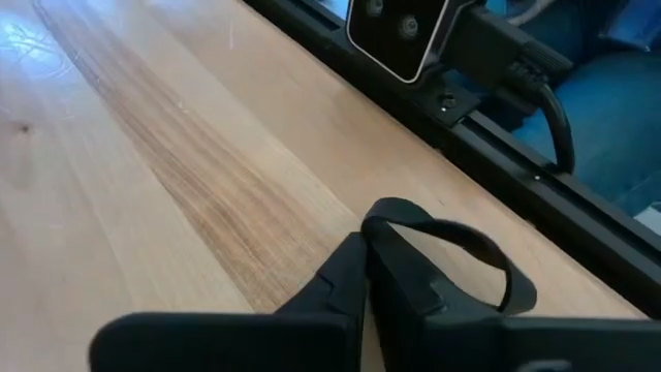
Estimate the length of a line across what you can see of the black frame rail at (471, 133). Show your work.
Physical span: about 2.4 cm
Edge pixels: (450, 161), (484, 116)
Span in the image = sqrt((484 - 450)^2 + (161 - 116)^2) = 56 px
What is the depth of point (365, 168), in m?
0.136
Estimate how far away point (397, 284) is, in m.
0.072
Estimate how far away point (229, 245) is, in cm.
11.5
